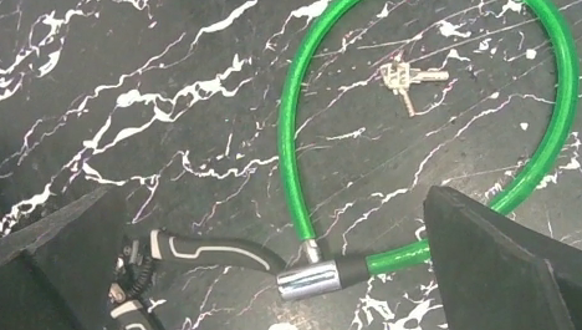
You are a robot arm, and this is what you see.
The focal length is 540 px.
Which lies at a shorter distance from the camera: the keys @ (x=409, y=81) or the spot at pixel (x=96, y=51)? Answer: It looks like the keys @ (x=409, y=81) is nearer.
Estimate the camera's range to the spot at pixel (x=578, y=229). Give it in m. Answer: Somewhere near 0.332 meters.
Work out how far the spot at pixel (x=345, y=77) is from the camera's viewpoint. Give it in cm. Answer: About 38.5 centimeters.
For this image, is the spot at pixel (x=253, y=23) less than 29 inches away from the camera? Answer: yes
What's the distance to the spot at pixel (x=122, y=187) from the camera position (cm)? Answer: About 42.0 centimeters from the camera.
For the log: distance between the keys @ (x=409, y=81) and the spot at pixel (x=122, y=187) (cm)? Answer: Roughly 23.1 centimeters in a straight line.
